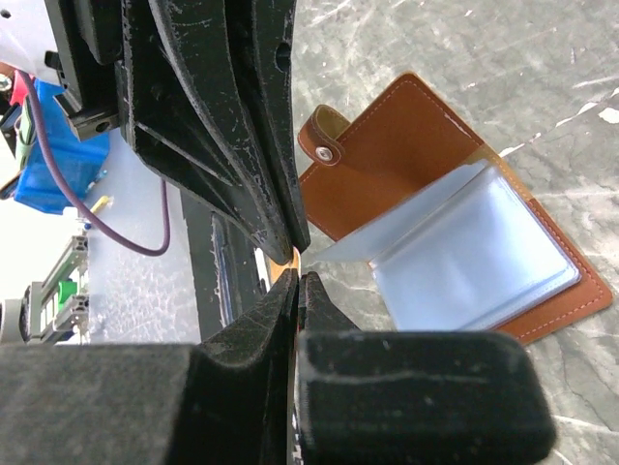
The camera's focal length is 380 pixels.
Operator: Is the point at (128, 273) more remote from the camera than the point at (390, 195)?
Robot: yep
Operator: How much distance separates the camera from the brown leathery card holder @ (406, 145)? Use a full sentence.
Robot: In camera coordinates, the brown leathery card holder @ (406, 145) has a depth of 0.206 metres.
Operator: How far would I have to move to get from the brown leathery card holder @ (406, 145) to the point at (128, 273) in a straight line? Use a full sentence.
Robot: In the real scene, the brown leathery card holder @ (406, 145) and the point at (128, 273) are separated by 0.492 metres, point to point.
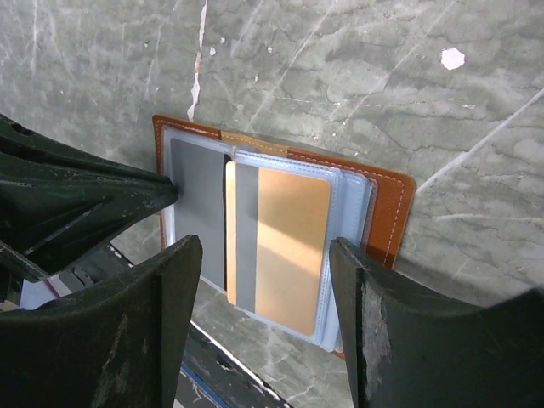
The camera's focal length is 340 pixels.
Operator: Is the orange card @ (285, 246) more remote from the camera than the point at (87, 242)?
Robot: nope
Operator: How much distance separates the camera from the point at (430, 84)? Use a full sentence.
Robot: In camera coordinates, the point at (430, 84) has a depth of 0.118 metres.
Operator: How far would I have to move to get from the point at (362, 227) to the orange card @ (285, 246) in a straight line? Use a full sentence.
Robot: In the real scene, the point at (362, 227) and the orange card @ (285, 246) are separated by 0.039 metres, point to point.
